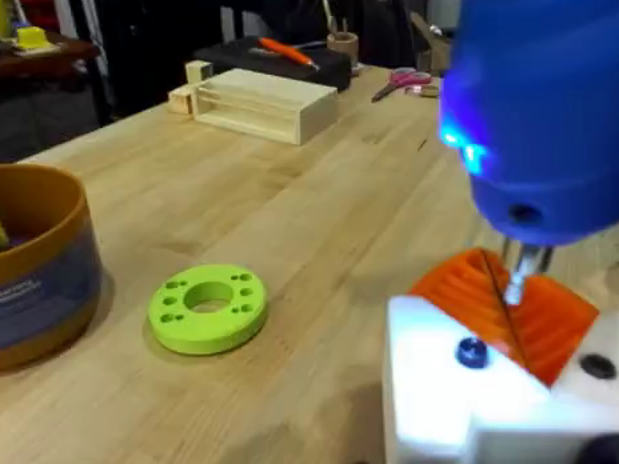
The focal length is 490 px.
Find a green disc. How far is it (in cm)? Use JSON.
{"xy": [207, 304], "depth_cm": 39.4}
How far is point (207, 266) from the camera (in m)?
0.41
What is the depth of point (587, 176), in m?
0.09
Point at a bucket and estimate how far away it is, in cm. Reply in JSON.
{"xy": [16, 270], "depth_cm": 29.5}
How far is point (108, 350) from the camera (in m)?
0.35
